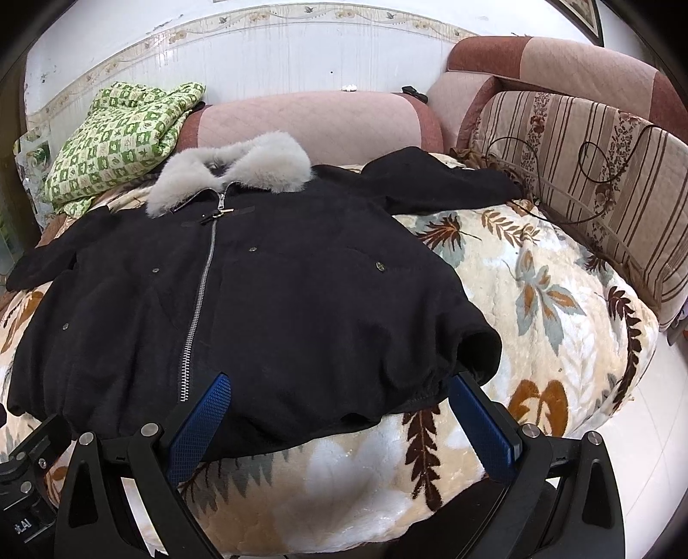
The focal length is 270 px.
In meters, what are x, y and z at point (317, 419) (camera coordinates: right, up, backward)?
(-0.012, -0.064, -0.129)

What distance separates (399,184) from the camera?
39.1cm

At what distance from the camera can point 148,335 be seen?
0.181 m

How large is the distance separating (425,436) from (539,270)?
28.5 centimetres

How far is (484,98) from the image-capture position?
564 mm

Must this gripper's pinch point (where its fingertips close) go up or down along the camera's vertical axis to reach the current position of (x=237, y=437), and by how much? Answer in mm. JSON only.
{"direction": "down", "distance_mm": 45}

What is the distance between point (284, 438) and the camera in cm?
12.9

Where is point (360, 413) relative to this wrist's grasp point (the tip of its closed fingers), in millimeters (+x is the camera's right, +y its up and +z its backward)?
(10, -29, -9)

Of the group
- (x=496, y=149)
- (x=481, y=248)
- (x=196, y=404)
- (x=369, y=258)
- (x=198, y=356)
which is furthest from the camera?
(x=496, y=149)

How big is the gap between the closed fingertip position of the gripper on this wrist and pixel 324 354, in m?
0.023

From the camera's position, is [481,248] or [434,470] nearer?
[434,470]

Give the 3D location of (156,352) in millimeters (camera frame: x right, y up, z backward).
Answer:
(-148, -45, -173)

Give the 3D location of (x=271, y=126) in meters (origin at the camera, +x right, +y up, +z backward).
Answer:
(-0.180, 0.444, -0.572)

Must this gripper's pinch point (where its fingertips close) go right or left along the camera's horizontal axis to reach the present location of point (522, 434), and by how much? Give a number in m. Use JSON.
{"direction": "right", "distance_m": 0.058}

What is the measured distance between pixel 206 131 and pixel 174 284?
55.0 centimetres

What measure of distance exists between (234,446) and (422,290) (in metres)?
0.176

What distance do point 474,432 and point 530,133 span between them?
0.740m

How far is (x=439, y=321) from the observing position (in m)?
0.168

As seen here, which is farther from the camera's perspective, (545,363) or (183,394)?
(545,363)

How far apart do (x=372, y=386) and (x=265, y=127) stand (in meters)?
0.684

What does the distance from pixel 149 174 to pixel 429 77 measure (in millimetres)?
1057

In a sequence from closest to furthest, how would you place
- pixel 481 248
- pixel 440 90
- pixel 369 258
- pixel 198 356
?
pixel 198 356 < pixel 369 258 < pixel 481 248 < pixel 440 90

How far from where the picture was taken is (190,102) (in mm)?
547

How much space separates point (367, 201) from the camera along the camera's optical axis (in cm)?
37.5

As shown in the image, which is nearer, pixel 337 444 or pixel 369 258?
pixel 337 444

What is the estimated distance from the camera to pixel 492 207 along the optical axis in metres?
0.458

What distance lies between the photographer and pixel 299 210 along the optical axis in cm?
37.7
